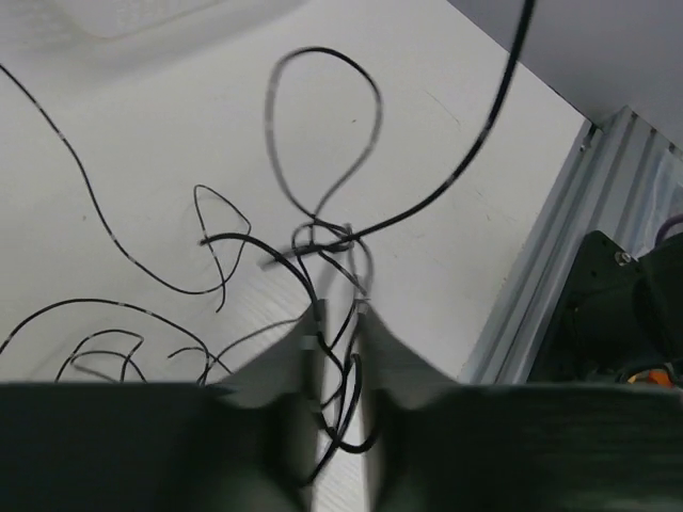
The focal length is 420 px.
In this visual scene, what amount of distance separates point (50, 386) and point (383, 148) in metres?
0.338

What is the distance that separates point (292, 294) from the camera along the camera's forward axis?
0.281m

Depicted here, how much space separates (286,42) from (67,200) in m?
0.218

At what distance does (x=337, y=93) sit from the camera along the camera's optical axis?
1.164 feet

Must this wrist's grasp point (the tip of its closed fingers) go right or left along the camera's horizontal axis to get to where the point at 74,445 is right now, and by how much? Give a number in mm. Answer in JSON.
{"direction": "left", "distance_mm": 19}

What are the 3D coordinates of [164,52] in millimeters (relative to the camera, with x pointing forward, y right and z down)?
(313, -135, -158)

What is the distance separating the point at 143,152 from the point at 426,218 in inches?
8.43

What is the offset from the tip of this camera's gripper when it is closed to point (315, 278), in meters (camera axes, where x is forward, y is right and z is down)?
(0.141, -0.018, -0.006)

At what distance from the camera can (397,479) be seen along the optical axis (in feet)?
0.188

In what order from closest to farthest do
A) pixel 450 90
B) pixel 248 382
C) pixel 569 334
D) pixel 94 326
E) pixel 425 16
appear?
pixel 248 382 → pixel 94 326 → pixel 569 334 → pixel 450 90 → pixel 425 16

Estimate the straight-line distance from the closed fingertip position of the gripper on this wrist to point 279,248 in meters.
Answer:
0.148

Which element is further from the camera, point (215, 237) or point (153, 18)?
point (153, 18)

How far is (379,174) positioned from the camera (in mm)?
339

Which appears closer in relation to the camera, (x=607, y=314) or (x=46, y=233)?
(x=46, y=233)

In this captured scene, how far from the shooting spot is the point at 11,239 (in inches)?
9.32

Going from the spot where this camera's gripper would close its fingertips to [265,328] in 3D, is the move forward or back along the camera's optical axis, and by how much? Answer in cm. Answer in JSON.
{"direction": "forward", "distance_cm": 11.8}

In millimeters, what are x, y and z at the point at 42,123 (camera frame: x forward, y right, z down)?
(265, -193, -89)

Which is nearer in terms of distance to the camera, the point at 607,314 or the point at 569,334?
the point at 607,314

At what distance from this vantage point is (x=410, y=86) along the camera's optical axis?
0.387 m

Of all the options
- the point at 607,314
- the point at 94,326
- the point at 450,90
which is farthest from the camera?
the point at 450,90

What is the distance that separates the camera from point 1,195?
24.3 cm

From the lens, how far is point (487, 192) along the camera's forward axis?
373 millimetres

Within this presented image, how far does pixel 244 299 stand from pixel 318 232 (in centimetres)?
7.3

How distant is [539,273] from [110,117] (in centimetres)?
35.4

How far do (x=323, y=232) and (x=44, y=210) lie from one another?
0.175 meters

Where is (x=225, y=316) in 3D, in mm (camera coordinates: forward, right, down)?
(262, -74, 33)

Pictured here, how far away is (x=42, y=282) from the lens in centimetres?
23.5
